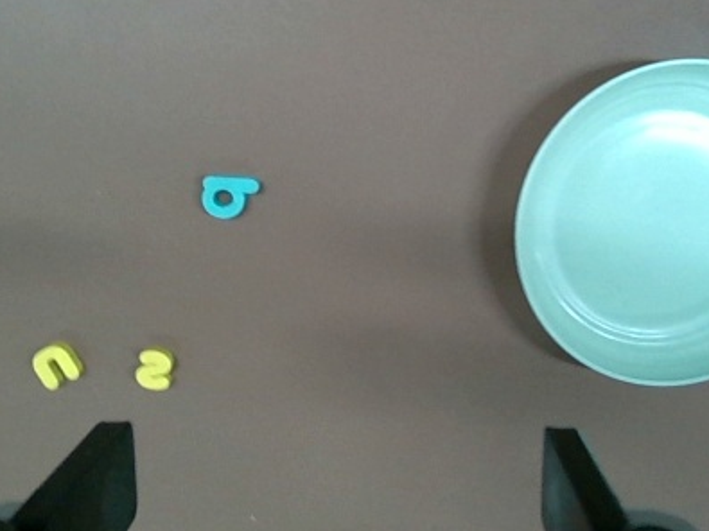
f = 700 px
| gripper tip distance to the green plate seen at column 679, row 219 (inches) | 12.9 |
